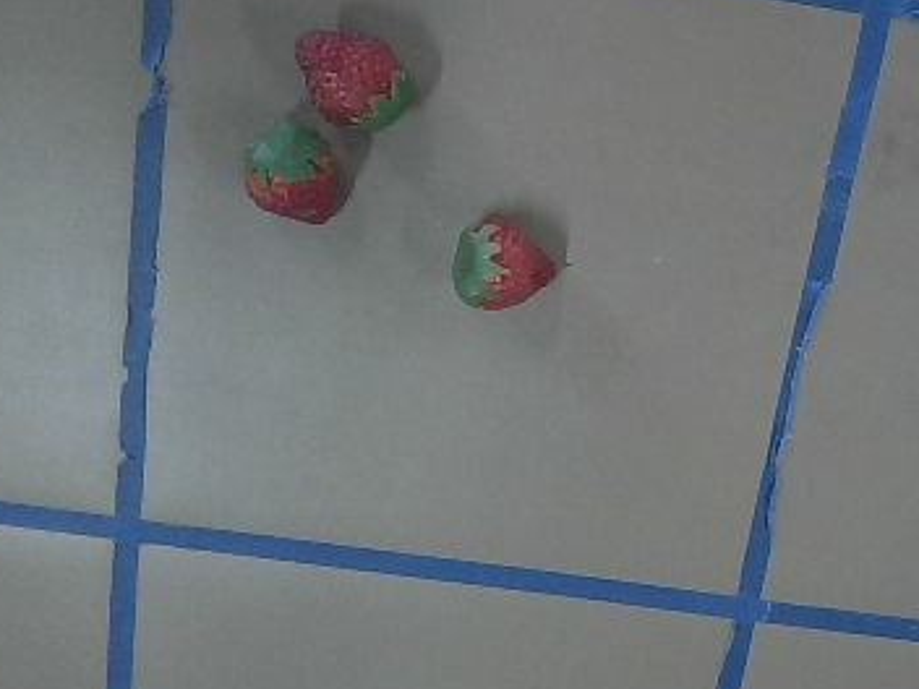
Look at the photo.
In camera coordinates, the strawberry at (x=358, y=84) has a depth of 39.1 cm.
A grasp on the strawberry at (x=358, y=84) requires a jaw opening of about 3.3 cm.
